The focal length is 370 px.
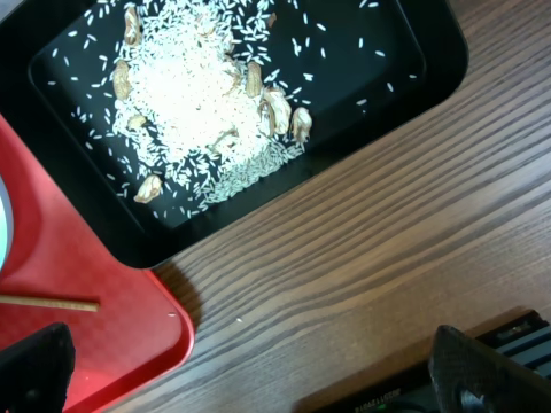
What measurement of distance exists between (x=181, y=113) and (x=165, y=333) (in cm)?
20.1

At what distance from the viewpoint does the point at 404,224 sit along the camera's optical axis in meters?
0.300

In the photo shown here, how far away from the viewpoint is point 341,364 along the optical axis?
0.346 metres

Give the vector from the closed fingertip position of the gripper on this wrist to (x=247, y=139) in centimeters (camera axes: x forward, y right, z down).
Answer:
(18.1, -1.5, -8.5)

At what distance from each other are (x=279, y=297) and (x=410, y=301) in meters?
0.111

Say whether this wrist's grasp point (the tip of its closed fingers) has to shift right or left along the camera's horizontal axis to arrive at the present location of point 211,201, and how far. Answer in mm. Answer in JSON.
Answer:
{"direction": "left", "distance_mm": 45}

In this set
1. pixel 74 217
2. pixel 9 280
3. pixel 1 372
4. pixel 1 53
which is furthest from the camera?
pixel 9 280

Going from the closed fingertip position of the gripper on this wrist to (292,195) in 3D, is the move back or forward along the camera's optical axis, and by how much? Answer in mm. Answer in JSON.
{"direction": "forward", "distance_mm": 200}

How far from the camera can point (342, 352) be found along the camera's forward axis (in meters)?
0.341

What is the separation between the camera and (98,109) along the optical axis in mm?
273

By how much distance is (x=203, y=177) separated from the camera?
28.8cm

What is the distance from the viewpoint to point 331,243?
0.307 meters

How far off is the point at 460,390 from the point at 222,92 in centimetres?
23.1

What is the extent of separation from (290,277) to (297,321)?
0.149 ft

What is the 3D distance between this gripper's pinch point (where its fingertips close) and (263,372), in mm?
285

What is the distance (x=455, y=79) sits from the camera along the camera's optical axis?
23.3 centimetres

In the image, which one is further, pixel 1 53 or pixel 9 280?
pixel 9 280

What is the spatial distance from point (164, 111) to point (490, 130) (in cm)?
23.6

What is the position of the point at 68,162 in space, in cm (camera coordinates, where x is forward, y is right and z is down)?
(27.0, -15.6, -3.3)

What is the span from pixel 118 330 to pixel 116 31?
25.8 cm

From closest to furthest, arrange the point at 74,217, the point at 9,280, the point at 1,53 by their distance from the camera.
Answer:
the point at 1,53 < the point at 74,217 < the point at 9,280

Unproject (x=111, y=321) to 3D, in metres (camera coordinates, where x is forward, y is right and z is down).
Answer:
(0.336, -0.152, 0.107)

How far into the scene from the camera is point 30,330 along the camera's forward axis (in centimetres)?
34.3

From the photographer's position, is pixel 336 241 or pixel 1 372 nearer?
pixel 1 372

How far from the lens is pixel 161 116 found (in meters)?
0.272

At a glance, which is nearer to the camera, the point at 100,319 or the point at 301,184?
the point at 301,184

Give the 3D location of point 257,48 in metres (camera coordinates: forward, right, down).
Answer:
(0.256, -0.013, -0.109)
